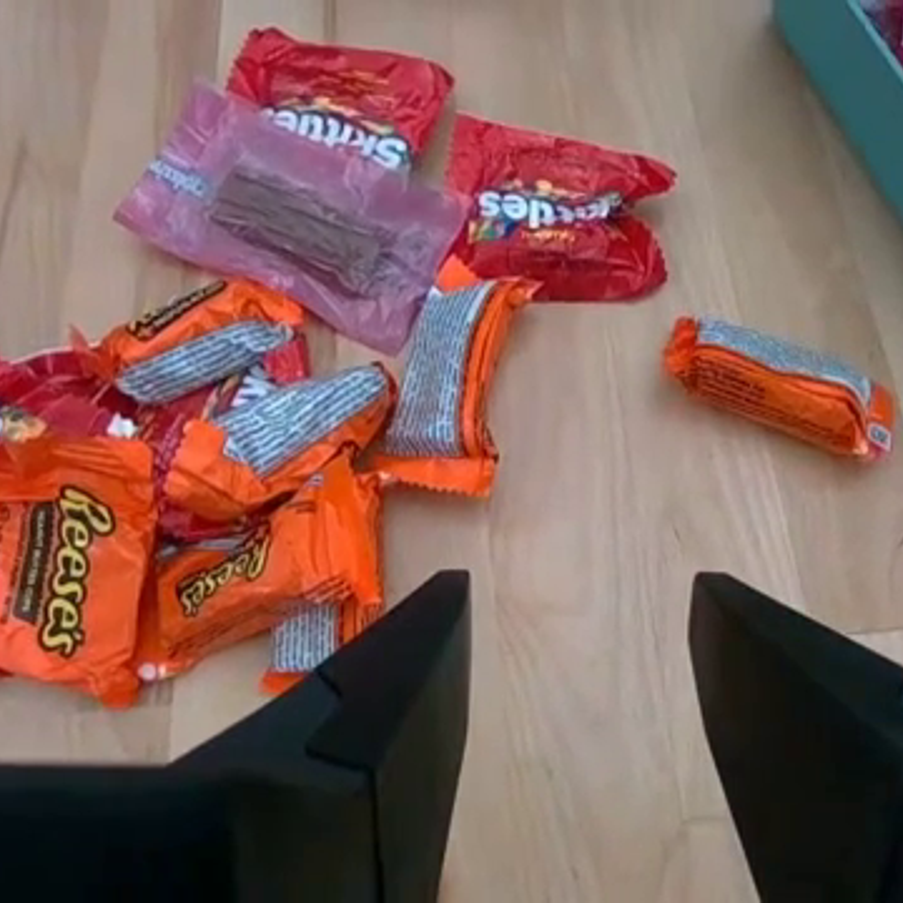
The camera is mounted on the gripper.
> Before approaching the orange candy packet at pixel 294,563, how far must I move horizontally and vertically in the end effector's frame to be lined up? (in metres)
Left by 0.068 m and down by 0.045 m.
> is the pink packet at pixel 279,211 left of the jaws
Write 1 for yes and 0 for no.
1
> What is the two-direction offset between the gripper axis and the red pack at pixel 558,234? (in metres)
Right by 0.006 m and up by 0.030 m.
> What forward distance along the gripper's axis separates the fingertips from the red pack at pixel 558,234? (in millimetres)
About 188 mm.
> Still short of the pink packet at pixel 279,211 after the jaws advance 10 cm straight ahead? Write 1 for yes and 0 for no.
1
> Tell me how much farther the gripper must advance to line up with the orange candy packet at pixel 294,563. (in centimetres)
About 9.4 cm.
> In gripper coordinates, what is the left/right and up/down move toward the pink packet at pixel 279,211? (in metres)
Left by 0.092 m and up by 0.037 m.
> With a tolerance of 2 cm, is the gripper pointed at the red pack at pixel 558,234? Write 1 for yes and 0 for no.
0
